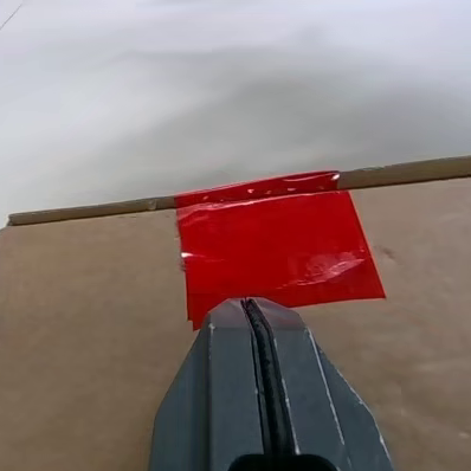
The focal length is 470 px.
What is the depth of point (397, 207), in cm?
12.4
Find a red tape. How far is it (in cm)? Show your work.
Pixel: (291, 249)
Opposite edges: (184, 261), (363, 232)
Size in the image = sqrt((363 - 184)^2 + (261 - 232)^2) = 181 px
Physical size: about 4.6 cm
Depth = focal length * physical size / size in the image = 470 * 4.6 / 181 = 11.9 cm
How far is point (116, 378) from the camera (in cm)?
9.9
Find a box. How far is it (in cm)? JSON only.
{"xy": [468, 363], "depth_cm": 9.6}
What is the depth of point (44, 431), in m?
0.096
